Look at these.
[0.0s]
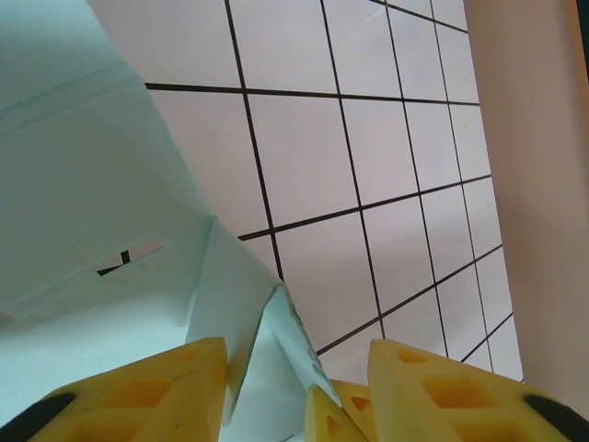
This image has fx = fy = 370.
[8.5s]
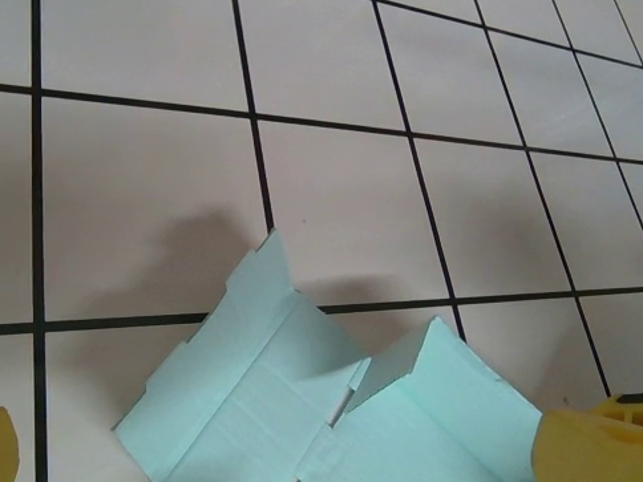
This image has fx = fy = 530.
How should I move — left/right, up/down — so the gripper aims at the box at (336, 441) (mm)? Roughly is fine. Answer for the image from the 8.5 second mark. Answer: Depth aside, aligning with the box at (336, 441) needs a move of 27 mm to the right and 101 mm down.
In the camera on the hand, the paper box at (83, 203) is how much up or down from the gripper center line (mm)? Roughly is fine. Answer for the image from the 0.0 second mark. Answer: Looking through the wrist camera, the vertical separation between the gripper's forward line and the paper box at (83, 203) is 6 mm up.
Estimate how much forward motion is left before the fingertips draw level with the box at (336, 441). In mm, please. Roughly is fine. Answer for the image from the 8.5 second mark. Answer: The forward offset of the box at (336, 441) from the gripper's fingertips along the gripper's pointing direction is 92 mm.
